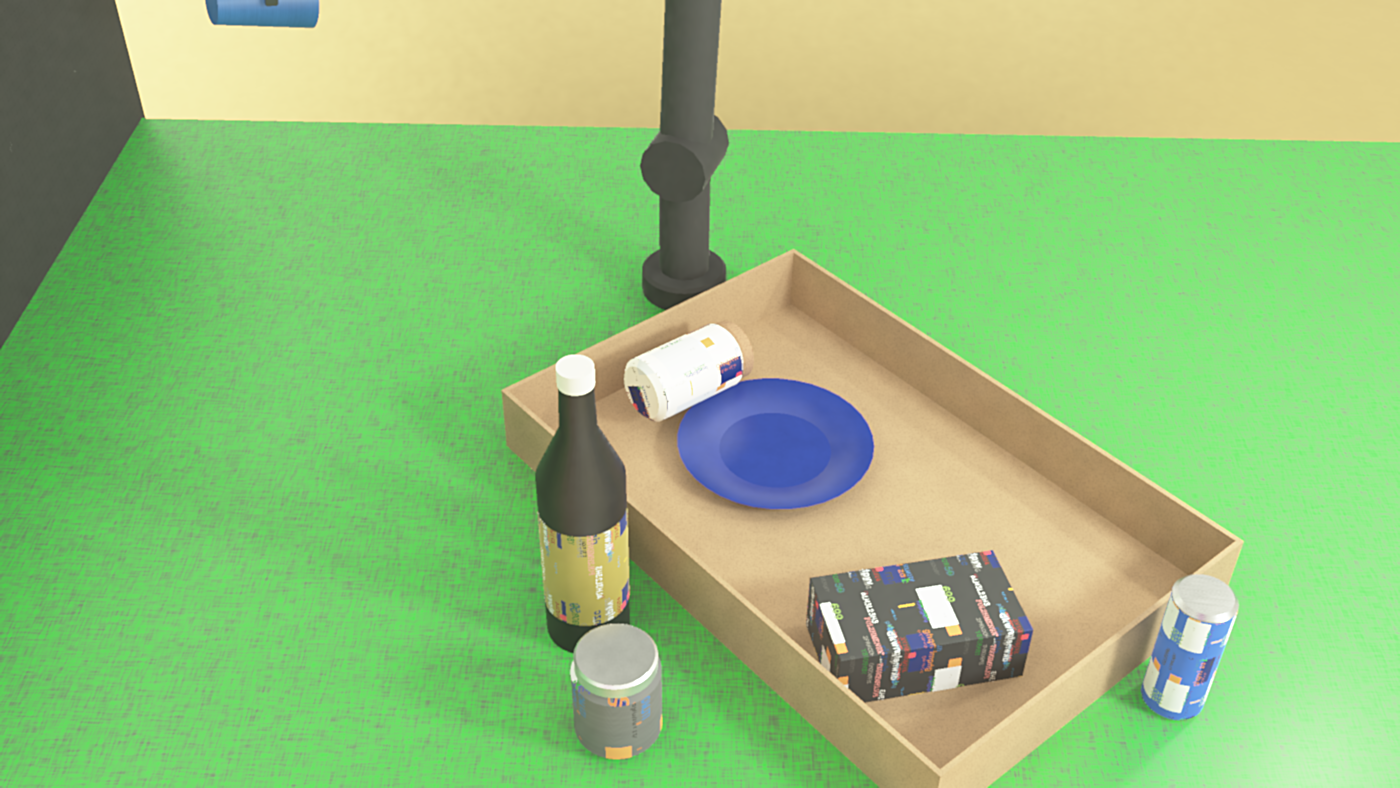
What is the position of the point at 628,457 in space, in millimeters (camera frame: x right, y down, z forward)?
(-73, 65, 1525)

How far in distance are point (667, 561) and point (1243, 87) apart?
303.2cm

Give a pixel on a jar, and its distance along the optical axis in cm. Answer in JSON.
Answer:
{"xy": [688, 370], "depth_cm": 151.5}

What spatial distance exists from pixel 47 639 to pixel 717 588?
605 millimetres

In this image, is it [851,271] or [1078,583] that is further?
[851,271]

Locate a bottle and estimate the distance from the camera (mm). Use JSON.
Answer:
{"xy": [581, 515], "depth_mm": 1215}

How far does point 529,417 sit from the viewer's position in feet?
4.812

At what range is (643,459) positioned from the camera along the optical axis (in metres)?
1.523

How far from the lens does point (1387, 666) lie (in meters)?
1.329

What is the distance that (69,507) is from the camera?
146.3cm

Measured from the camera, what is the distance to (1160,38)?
4.061m

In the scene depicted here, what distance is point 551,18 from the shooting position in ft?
13.476

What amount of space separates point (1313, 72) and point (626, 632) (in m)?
3.345

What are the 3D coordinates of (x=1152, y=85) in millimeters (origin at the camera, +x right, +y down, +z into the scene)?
(1175, -801, 3854)

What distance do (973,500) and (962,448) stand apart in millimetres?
78

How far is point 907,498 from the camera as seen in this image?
1484 mm

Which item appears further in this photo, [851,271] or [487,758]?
[851,271]

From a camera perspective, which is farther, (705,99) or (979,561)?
(705,99)

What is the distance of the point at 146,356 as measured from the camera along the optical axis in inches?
64.84
